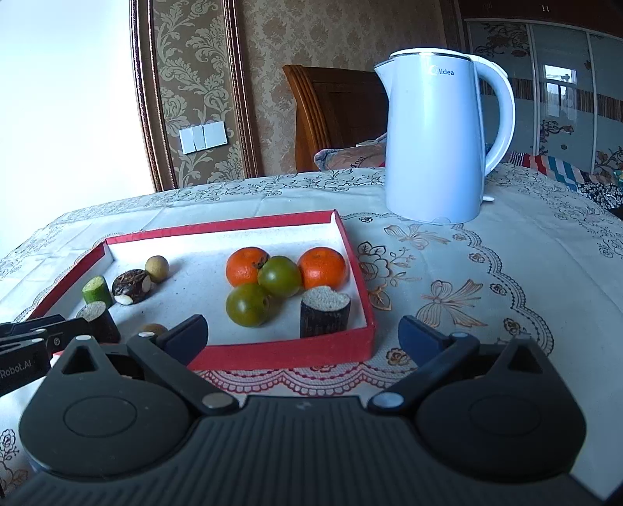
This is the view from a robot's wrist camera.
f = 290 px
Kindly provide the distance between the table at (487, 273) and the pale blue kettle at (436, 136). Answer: 17.9 cm
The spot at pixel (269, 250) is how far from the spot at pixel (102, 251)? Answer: 23.2 cm
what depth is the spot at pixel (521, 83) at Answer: 215.8 cm
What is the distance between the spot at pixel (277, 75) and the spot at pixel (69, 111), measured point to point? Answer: 85.6 cm
